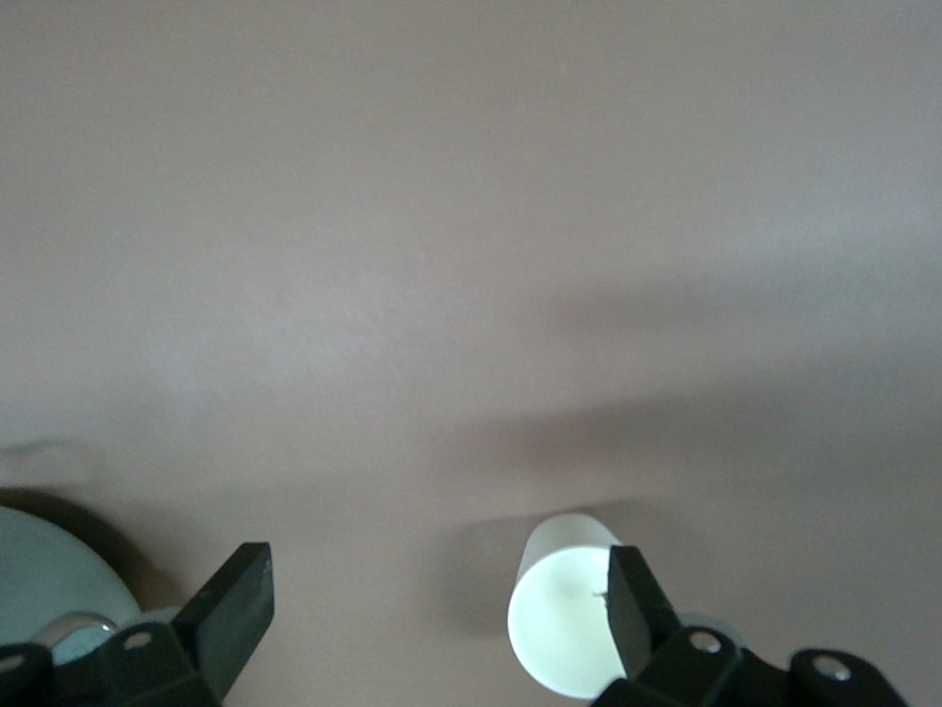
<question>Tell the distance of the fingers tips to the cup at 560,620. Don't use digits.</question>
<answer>Fourteen centimetres.</answer>
